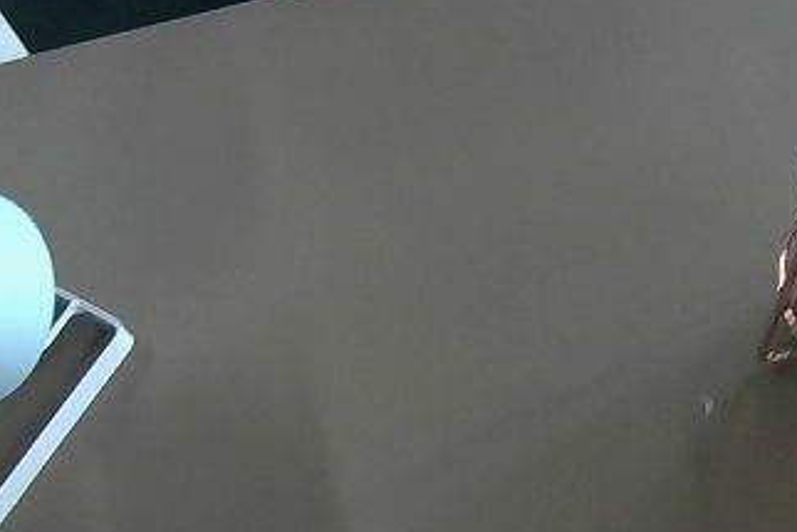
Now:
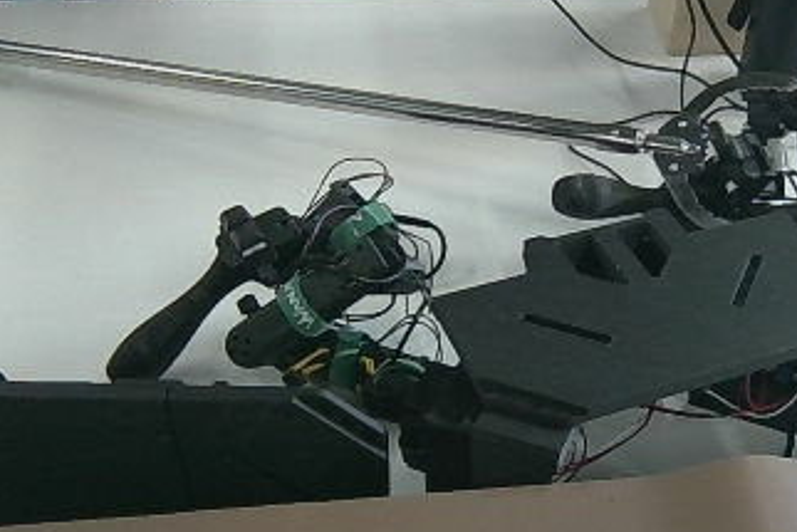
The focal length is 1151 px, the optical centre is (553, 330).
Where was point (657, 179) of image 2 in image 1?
out of view
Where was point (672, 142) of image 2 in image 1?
out of view
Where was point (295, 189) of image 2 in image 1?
out of view
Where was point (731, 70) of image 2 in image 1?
out of view
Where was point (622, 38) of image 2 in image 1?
out of view
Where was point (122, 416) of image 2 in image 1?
out of view
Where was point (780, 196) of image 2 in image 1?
out of view
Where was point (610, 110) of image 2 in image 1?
out of view
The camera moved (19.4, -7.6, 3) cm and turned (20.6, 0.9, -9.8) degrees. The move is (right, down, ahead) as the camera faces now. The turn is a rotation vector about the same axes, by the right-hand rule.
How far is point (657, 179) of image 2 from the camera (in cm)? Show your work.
In image 1: out of view, so can't triangulate
Depth ≈ 91.9 cm
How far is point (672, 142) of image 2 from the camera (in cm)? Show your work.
In image 1: out of view, so can't triangulate
Depth ≈ 87.2 cm
